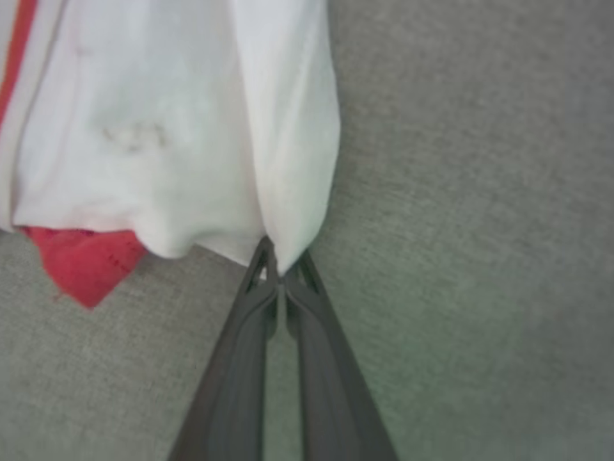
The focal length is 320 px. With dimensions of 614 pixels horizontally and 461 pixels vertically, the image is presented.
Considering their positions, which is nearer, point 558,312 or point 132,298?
point 132,298

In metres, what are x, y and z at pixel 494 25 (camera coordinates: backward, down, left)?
(-0.086, -0.055, -0.050)

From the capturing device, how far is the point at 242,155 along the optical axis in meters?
0.079

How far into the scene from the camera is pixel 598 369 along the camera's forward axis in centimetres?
11.6

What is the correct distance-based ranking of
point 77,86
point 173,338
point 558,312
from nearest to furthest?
point 77,86 < point 173,338 < point 558,312

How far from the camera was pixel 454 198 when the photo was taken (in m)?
0.092

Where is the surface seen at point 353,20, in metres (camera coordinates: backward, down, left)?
(-0.079, -0.053, -0.012)

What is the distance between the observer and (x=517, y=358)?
10.8cm

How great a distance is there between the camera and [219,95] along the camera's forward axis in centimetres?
7.3

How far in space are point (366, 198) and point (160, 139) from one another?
0.055 meters

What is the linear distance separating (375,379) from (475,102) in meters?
0.086

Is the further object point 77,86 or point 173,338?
point 173,338

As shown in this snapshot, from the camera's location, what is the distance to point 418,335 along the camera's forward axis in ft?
0.326

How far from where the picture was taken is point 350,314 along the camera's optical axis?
0.308 ft

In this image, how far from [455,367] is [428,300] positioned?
27mm

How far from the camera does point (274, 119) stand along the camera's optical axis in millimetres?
72

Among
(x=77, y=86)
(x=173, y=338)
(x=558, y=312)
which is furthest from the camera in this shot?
(x=558, y=312)

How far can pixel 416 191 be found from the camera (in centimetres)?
9.0

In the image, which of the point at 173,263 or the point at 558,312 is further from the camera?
the point at 558,312

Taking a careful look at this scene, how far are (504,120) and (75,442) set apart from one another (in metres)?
0.162

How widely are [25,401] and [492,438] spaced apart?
0.156 metres

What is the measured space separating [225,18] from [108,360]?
98 mm

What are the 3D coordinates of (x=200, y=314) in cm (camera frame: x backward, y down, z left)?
(-8.6, 2.4, 3.0)
